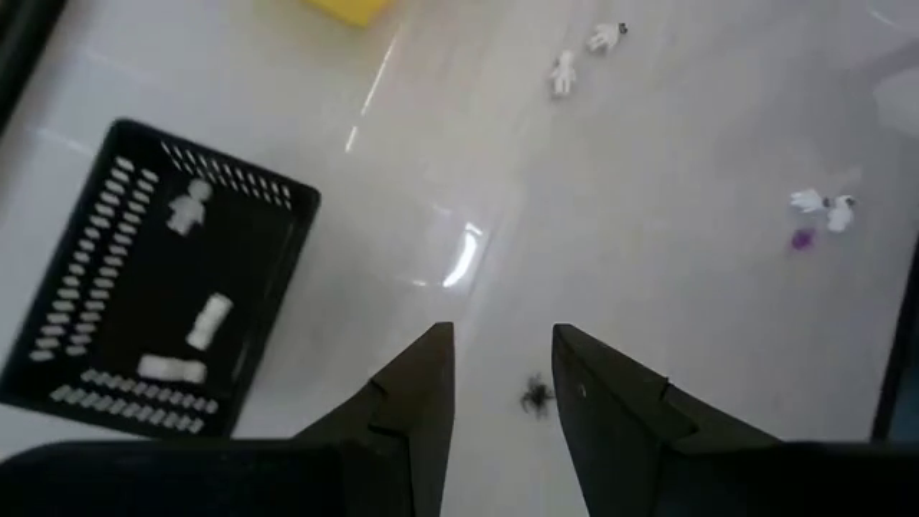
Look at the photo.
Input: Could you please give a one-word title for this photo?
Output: Sorting
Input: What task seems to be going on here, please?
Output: A gripper seems to be picking up small objects from a pale surface, perhaps to collect them in a container.
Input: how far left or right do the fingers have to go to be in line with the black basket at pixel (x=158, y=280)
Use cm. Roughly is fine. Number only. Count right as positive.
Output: -20
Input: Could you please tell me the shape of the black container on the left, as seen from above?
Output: Roughly rectangular
